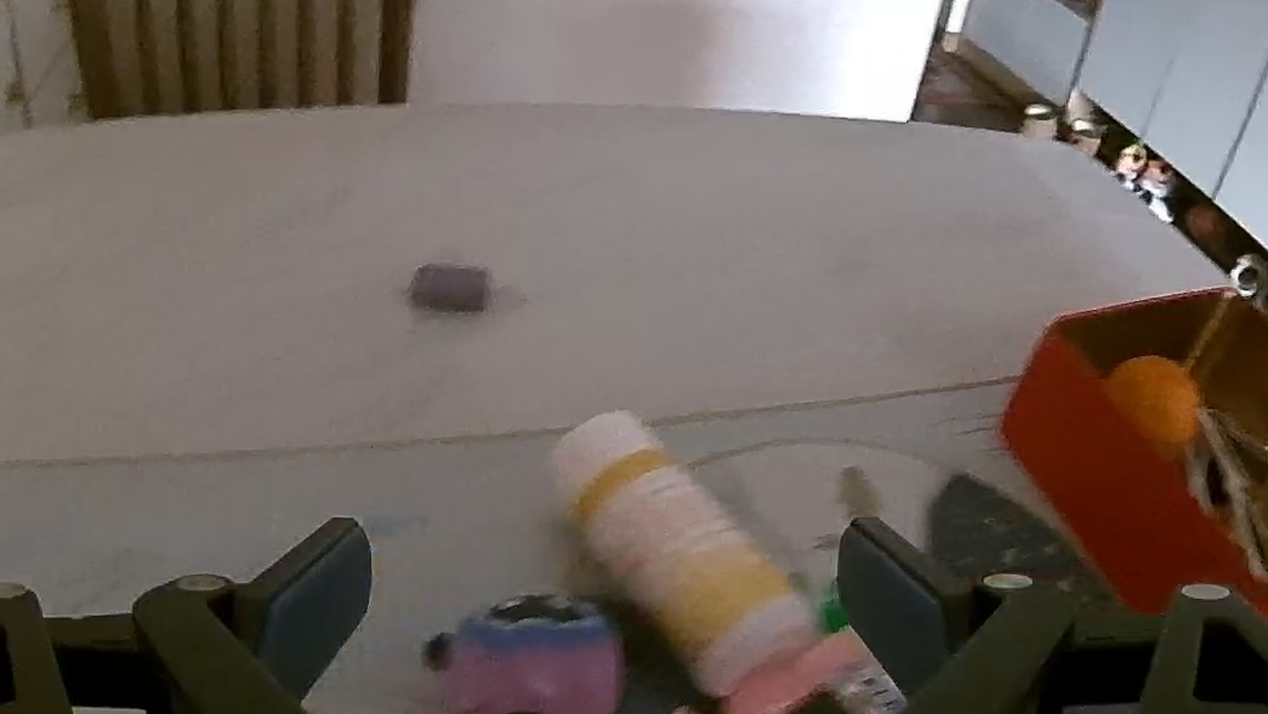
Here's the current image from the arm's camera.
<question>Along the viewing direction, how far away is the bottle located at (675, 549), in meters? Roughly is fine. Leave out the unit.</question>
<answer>0.29</answer>
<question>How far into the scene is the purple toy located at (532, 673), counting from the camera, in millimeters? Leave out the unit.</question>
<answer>246</answer>
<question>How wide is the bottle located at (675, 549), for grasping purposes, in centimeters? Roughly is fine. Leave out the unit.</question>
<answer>4</answer>
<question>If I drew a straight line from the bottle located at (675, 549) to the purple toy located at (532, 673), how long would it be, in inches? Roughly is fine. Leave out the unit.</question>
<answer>3</answer>
